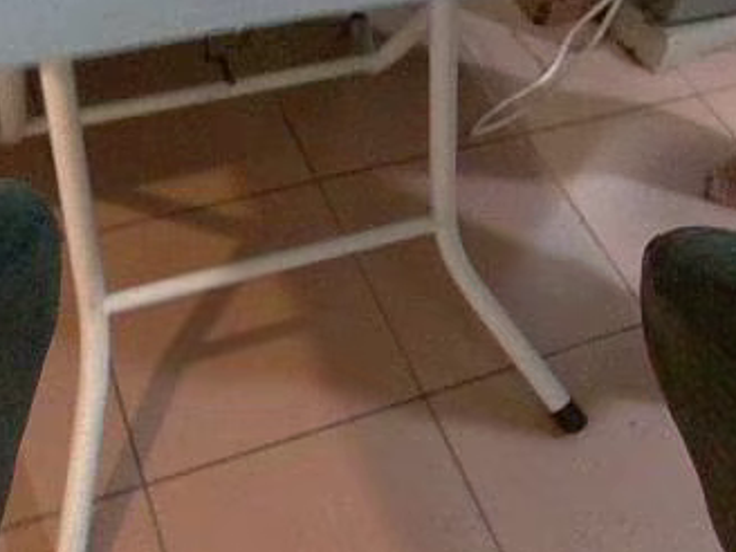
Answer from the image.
what is distance of the point at <355, 544> to the camera
In centimeters, please.
Roughly 86.8 cm
Which is more close to camera, the point at <223, 315> or the point at <50, 521>?
The point at <50, 521>
I'd like to know which is nearer the camera: the point at <308, 274> or the point at <48, 485>.
The point at <48, 485>
Find the depth of the point at <200, 355>. In centimeters, please.
Roughly 93.9 cm
What's the distance from my viewpoint to the point at <149, 357> (centimeters)?
Roughly 92.9 cm
If you measured straight from the point at <149, 357> to the point at <200, 355> with a ruler, what would you get (centimeters)?
Roughly 5.3 cm
Checking: how far is the point at <48, 485> from the point at <308, 274> (centimeters)?
Roughly 34.5 cm
What's the as-the-crow-flies distance from the point at <50, 521> to the point at <355, 544> (centimeters)?
Roughly 28.0 cm
